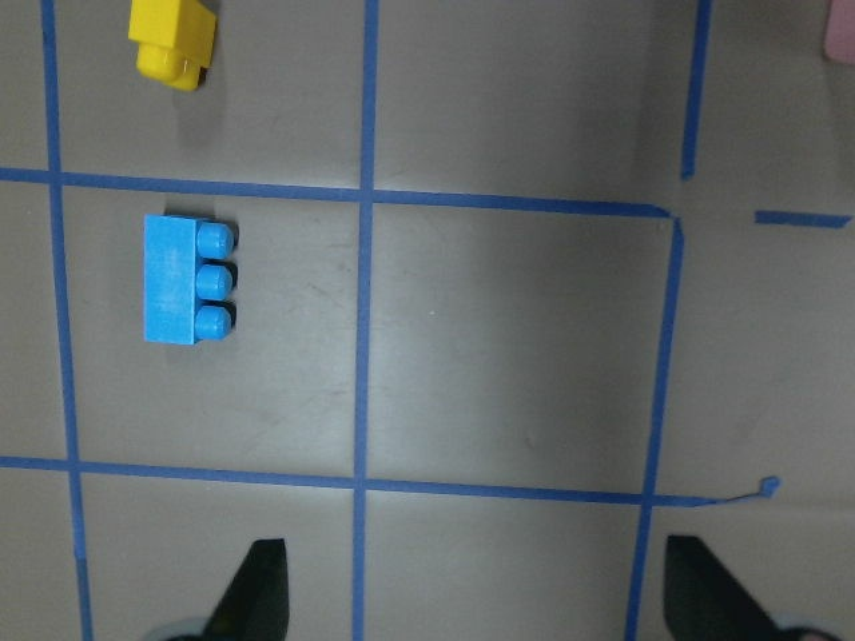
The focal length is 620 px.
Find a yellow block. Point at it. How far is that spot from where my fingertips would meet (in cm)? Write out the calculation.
Where the fingertips would meet: at (478, 544), depth ≈ 16.0 cm
Yellow block: at (174, 30), depth ≈ 40.4 cm
Forward = object depth - fingertip depth = 40.4 - 16.0 = 24.4 cm
Right of the fingertips ≈ -18.2 cm
Down from the fingertips ≈ -24.8 cm
Straight-line distance = √(forward² + right² + down²) = √(24.4² + (-18.2)² + (-24.8)²) = 39.3 cm
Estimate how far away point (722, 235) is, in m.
0.48
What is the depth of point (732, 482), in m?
0.52
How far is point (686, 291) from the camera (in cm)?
48.6
